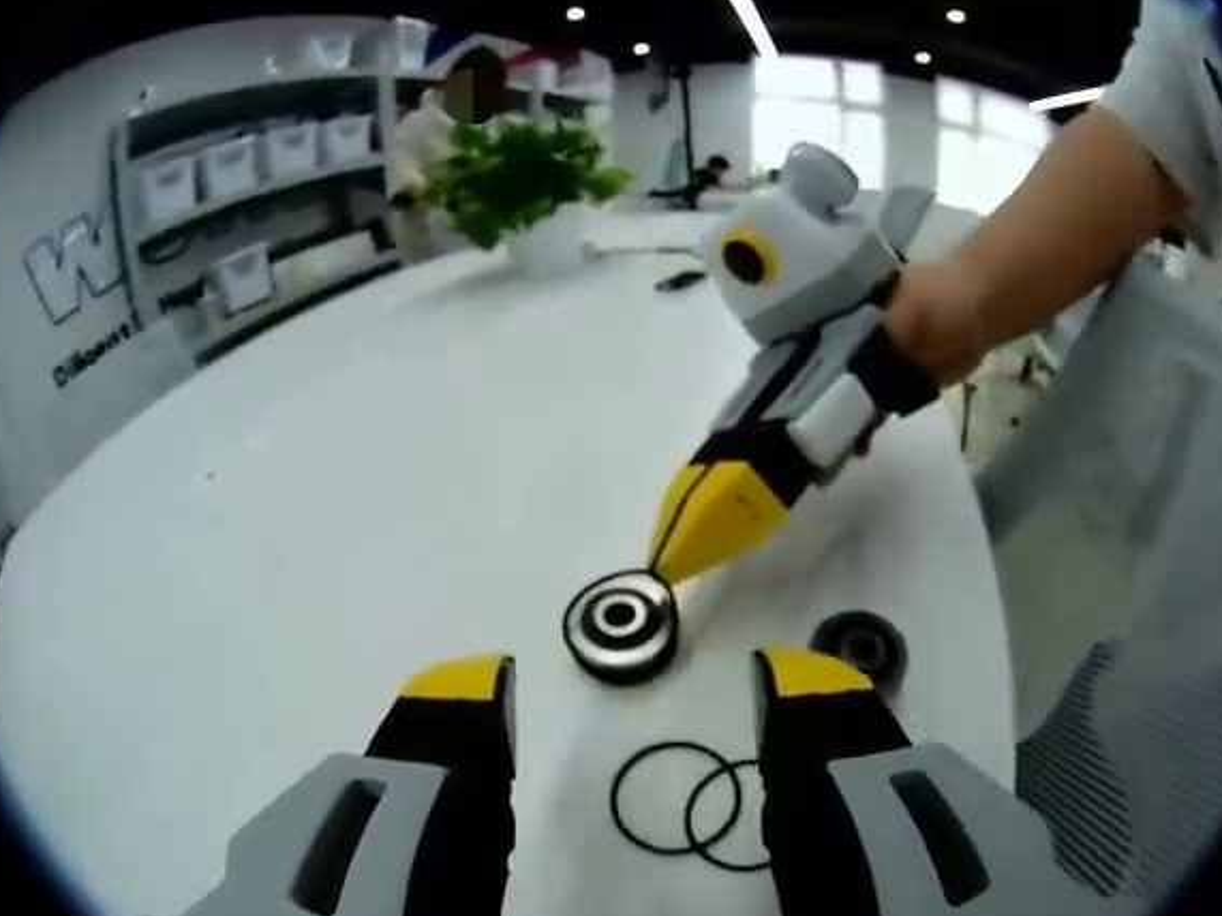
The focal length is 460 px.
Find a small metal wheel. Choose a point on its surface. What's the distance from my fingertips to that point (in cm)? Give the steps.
Where the fingertips would meet: at (642, 661), depth ≈ 11.6 cm
Small metal wheel: at (621, 628), depth ≈ 16.2 cm
Forward = object depth - fingertip depth = 16.2 - 11.6 = 4.6 cm
Right of the fingertips ≈ -0.6 cm
Down from the fingertips ≈ 0.9 cm
Straight-line distance = √(forward² + right² + down²) = √(4.6² + (-0.6)² + 0.9²) = 4.7 cm
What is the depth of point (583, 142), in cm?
65.2
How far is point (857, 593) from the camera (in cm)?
18.6
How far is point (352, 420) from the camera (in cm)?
36.2
